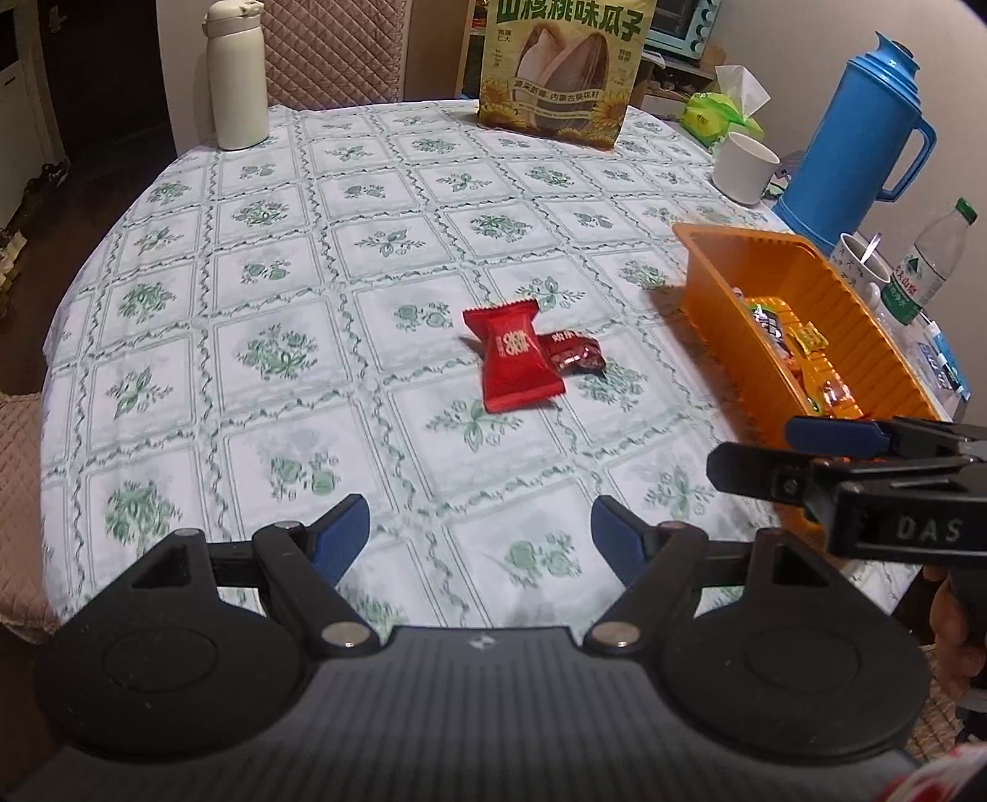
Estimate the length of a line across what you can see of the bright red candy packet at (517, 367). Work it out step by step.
Actual size ≈ 6.6 cm
Endpoints: (502, 305), (526, 405)
Apparent size = √((526 − 502)² + (405 − 305)²) = 103 px
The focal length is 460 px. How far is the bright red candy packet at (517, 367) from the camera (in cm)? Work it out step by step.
Distance from the camera = focal length × actual size ÷ apparent size = 460 × 6.6 ÷ 103 = 29.5 cm
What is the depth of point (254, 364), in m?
0.27
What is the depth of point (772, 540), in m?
0.08
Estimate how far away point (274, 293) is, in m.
0.30
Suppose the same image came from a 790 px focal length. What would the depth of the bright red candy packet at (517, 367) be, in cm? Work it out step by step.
Distance from the camera = focal length × actual size ÷ apparent size = 790 × 6.6 ÷ 103 = 50.6 cm
